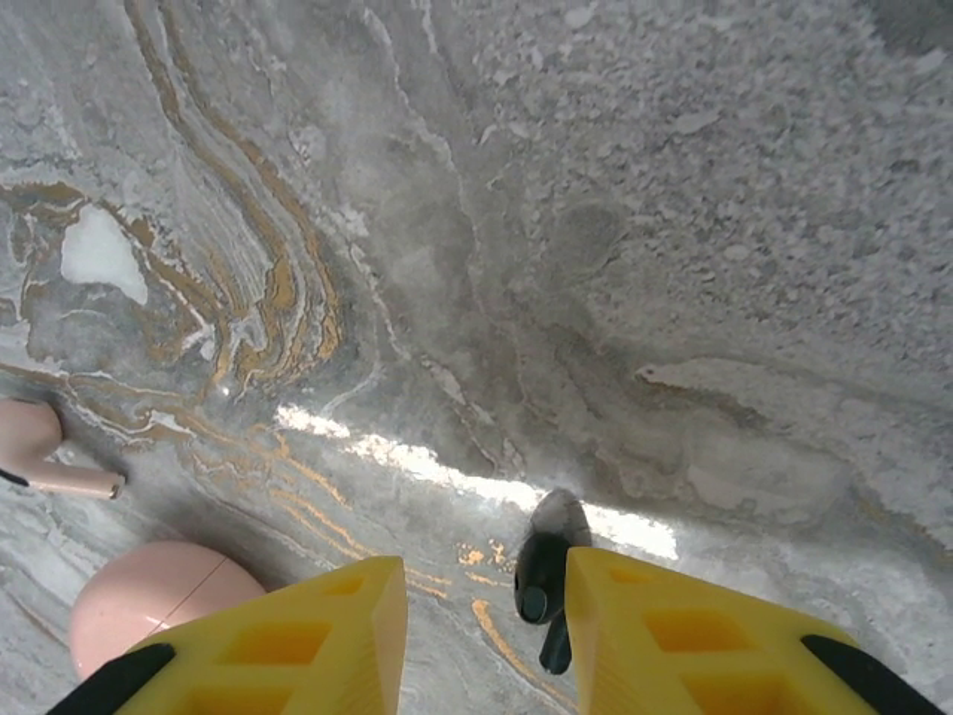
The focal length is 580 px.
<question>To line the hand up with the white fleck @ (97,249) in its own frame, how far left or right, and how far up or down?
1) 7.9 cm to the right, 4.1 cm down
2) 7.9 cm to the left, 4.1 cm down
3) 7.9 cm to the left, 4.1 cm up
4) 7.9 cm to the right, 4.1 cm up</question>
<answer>3</answer>
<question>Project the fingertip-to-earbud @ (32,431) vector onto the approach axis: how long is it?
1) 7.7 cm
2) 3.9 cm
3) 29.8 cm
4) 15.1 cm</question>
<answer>2</answer>
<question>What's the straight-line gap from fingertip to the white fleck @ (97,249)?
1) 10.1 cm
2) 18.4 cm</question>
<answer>1</answer>
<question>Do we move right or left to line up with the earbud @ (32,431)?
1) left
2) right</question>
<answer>1</answer>
